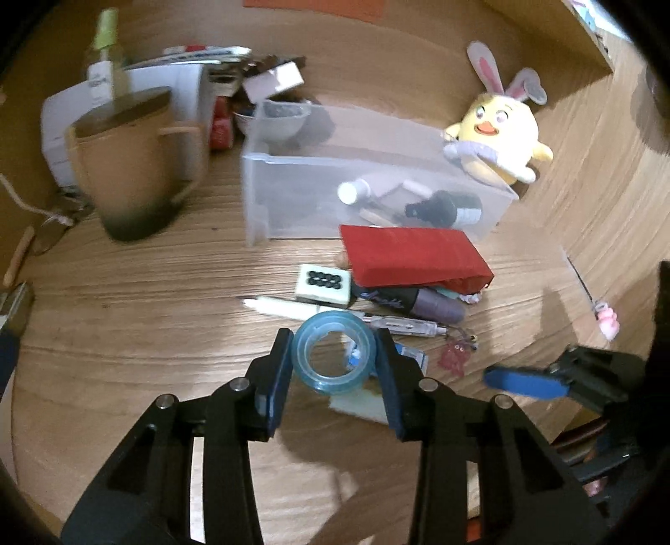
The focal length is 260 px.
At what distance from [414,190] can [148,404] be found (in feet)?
0.768

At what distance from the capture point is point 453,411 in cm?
6.3

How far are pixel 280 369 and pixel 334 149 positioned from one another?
290mm

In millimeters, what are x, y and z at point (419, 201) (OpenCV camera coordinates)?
(69, -57, 197)

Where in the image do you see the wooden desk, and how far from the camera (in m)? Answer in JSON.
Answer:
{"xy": [126, 310], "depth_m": 0.136}

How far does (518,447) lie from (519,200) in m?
0.505

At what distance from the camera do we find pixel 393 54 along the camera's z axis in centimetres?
29.8

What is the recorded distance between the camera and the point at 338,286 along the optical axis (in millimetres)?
166

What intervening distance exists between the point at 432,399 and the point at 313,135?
0.302 metres

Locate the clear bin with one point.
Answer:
(268, 197)

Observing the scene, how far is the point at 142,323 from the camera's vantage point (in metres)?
0.134

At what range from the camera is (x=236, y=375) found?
0.430 ft

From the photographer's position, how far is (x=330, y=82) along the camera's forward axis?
1.070ft

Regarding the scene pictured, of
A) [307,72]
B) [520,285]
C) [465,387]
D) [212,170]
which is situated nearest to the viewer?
[465,387]

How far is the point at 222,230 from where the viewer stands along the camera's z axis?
7.98 inches

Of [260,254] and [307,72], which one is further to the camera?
[307,72]

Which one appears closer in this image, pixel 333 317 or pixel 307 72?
pixel 333 317

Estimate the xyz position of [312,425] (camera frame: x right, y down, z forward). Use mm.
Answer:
(-12, 83, 121)

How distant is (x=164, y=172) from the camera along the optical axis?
0.159 meters

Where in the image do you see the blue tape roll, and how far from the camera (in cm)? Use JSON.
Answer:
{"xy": [334, 353], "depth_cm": 15.3}
